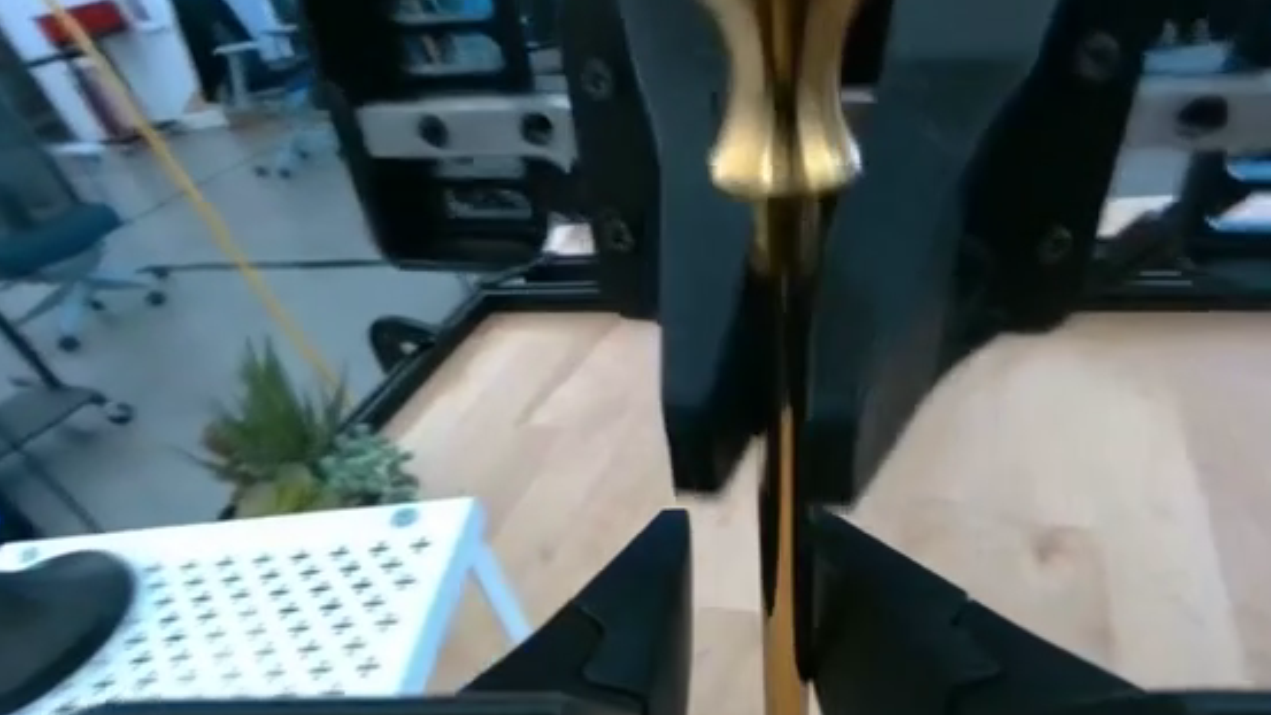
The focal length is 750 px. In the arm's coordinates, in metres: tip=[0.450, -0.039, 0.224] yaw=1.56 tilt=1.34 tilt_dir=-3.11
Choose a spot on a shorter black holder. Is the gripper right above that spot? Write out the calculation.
Shorter black holder: at (37, 617)
Going straight down, the gripper lands at: (732, 532)
Offset right in the image ≈ -0.240 m
Offset up in the image ≈ 0.086 m, after correcting for the viewing angle (in raw pixels, the point is below the landing spot)
Image right, in the arm's axes = (cos(yaw), sin(yaw)) = (cos(1.56), sin(1.56)) = (0.011, 1.000)
Image up, in the arm's axes = (-sin(yaw), cos(yaw)) = (-1.000, 0.011)
Move = offset right · image right + offset up · image up = -0.240 · (0.011, 1.000) + 0.086 · (-1.000, 0.011) = (-0.089, -0.239) m
New position = tip + move = (0.450, -0.039) + (-0.089, -0.239) = (0.361, -0.278) m
Length of the move = √((-0.089)² + (-0.239)²) = 0.255 m
Lined up (within 0.02 m)? 0.255 ≥ 0.02, so no
